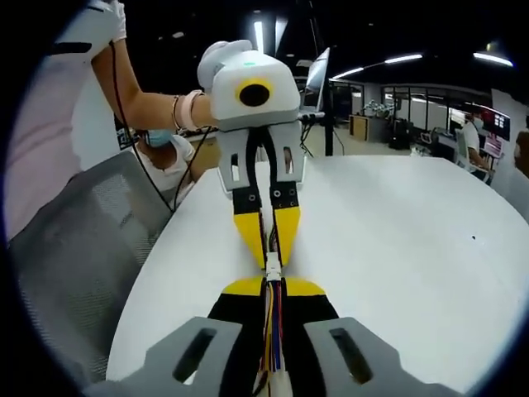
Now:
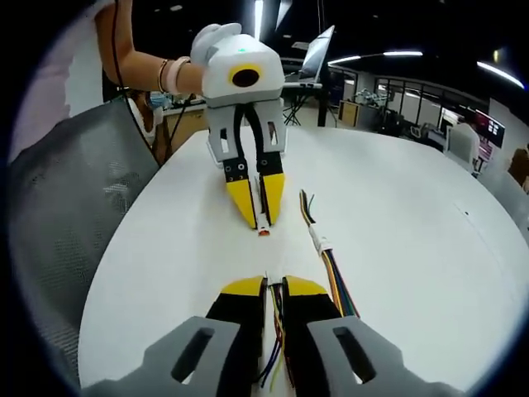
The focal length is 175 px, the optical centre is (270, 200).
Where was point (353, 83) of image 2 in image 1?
[360, 95]
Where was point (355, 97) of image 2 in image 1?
[363, 110]
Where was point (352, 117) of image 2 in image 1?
[363, 131]
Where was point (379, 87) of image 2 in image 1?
[386, 96]
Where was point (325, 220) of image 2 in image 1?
[323, 269]
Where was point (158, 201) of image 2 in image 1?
[174, 249]
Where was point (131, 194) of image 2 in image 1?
[148, 243]
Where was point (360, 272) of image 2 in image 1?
hidden
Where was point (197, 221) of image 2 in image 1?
[209, 271]
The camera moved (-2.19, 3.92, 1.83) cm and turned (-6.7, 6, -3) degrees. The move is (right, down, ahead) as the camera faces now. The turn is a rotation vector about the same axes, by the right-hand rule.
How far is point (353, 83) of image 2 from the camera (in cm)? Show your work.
Same point in image 1: (360, 95)
Lens distortion: too large to triangulate
Depth by eye ≈ 442.6 cm
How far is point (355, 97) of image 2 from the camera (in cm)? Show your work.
Same point in image 1: (363, 110)
Lens distortion: too large to triangulate
Depth by eye ≈ 430.7 cm
